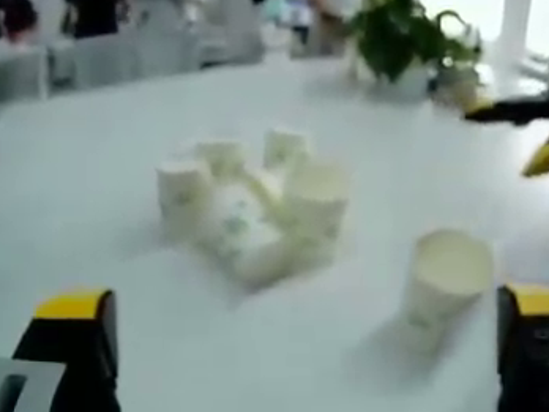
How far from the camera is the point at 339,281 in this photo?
0.31 meters

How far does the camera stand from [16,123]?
0.65 metres

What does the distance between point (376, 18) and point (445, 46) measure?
20.4 centimetres

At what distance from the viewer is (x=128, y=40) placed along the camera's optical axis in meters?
0.96

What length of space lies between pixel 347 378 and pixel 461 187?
358mm

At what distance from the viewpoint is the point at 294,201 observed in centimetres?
29.5

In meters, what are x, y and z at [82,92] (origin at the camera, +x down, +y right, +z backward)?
(-0.329, -0.613, -0.894)

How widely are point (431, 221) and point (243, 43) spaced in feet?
7.82

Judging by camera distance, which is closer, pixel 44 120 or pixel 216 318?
pixel 216 318

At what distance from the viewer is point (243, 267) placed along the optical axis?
289 mm

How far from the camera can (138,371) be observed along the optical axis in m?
0.22

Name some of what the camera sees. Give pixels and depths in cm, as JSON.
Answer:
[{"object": "white table", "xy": [232, 393], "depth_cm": 21.2}, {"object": "single paper cup", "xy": [448, 280], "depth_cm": 20.4}, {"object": "potted plant", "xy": [403, 33], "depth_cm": 72.2}]

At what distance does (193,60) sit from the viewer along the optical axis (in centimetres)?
113.0

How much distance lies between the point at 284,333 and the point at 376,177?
29.9 cm

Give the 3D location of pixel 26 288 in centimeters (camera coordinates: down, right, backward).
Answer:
(9.5, -25.0, -26.5)

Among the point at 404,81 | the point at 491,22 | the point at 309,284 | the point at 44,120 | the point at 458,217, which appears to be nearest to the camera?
the point at 309,284

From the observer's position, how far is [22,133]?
59.7 centimetres

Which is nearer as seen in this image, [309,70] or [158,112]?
[158,112]
